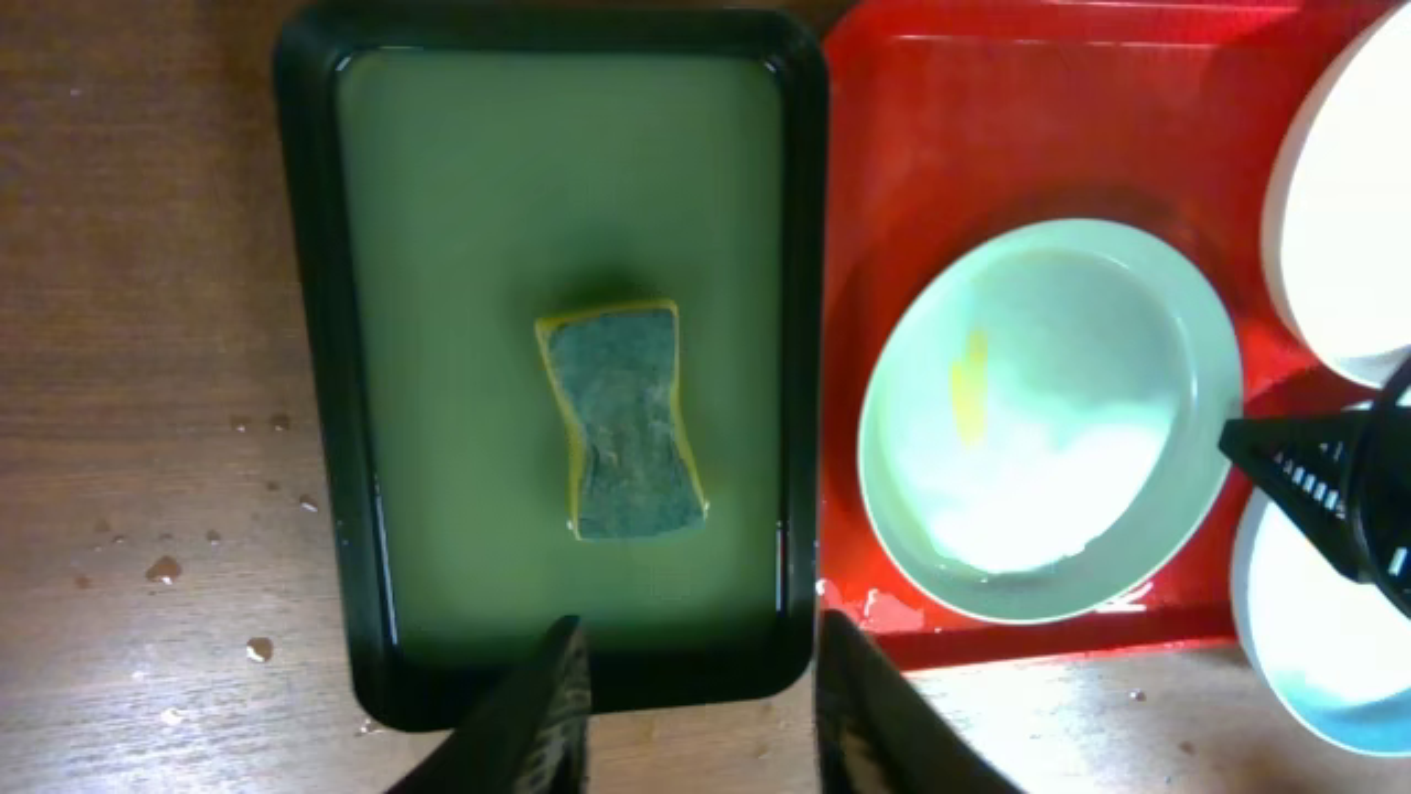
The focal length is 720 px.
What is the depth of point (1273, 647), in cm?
36.5
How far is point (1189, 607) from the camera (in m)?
0.372
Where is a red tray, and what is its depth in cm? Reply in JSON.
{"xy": [1030, 111], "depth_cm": 30.8}
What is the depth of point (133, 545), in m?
0.292
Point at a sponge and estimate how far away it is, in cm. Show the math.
Pixel: (609, 349)
Edges: (604, 307), (642, 536)
Apparent size = √((642 − 604)² + (536 − 307)²) = 232 px
Actual size ≈ 9.3 cm
Depth = focal length × actual size ÷ apparent size = 720 × 9.3 ÷ 232 = 28.9 cm
